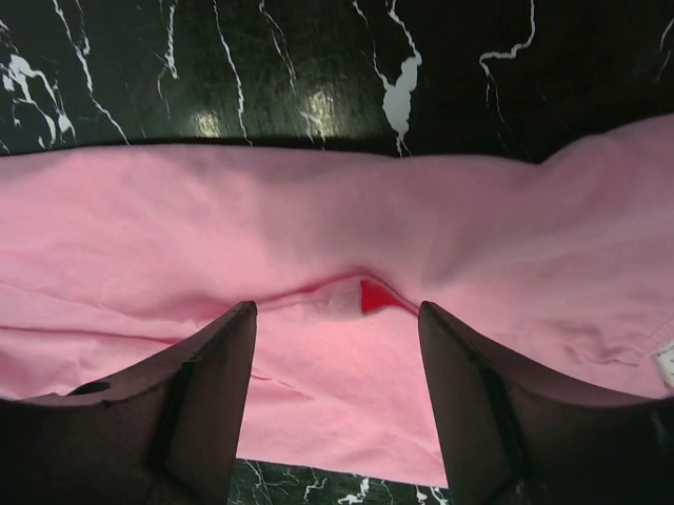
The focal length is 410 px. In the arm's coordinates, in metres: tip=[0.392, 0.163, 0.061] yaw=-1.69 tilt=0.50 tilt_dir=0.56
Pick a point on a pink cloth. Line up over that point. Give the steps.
Pink cloth: at (132, 244)
Spot straight below the gripper: (364, 263)
Offset right in the image ≈ -0.139 m
Offset up in the image ≈ -0.016 m (measured in the arm's xy plane; from this camera angle, the point appears above the landing spot)
Image right, in the arm's axes = (cos(yaw), sin(yaw)) = (cos(-1.69), sin(-1.69)) = (-0.119, -0.993)
Image up, in the arm's axes = (-sin(yaw), cos(yaw)) = (0.993, -0.119)
Move = offset right * image right + offset up * image up = -0.139 * (-0.119, -0.993) + (-0.016) * (0.993, -0.119) = (0.001, 0.140) m
Goal = tip + move = (0.392, 0.163) + (0.001, 0.140) = (0.393, 0.303) m
Length of the move = sqrt(0.001^2 + 0.140^2) = 0.140 m
Lined up before the move (within 0.02 m)? 0.140 >= 0.02, so no
